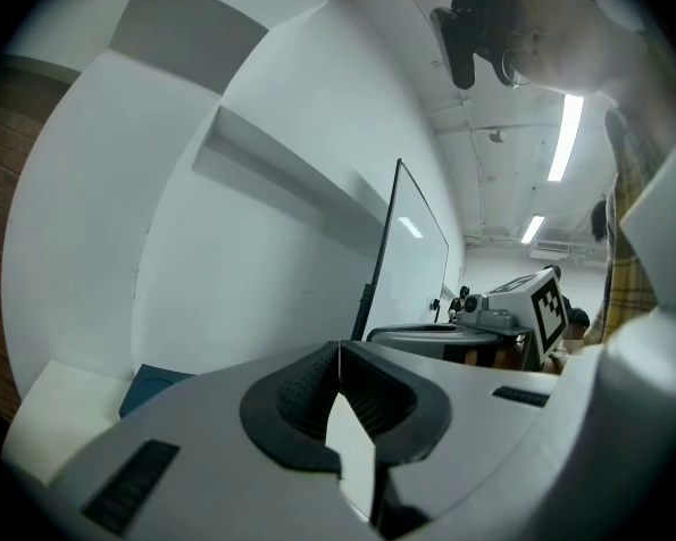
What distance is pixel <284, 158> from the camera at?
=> 50.5 cm
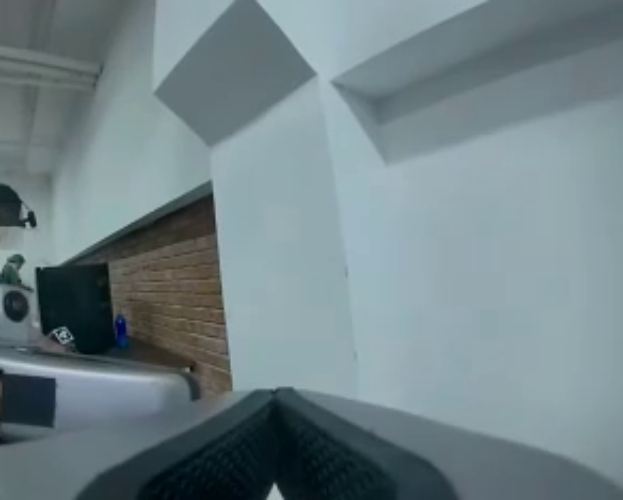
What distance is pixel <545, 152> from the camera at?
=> 48.7 cm
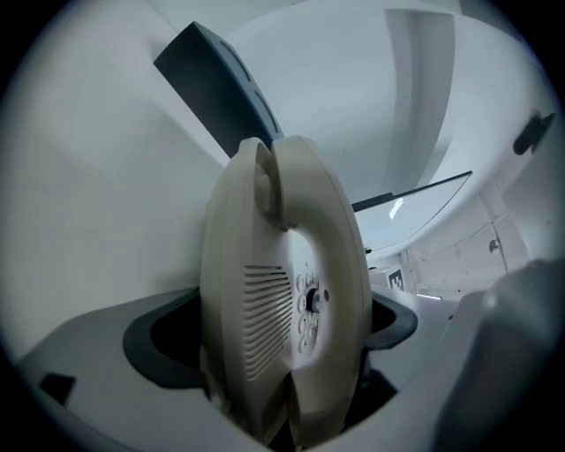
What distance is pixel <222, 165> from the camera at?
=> 15.7 cm
